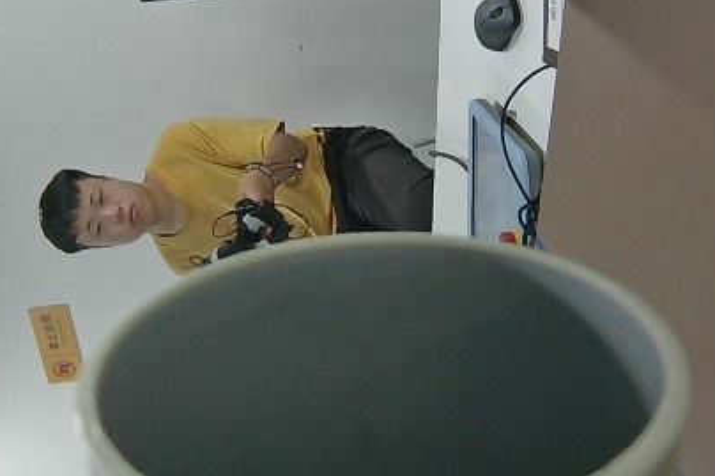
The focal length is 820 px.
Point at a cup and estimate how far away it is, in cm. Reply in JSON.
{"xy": [386, 446], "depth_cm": 15.3}
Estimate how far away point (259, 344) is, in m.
0.150
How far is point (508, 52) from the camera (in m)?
1.118
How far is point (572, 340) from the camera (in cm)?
14.0
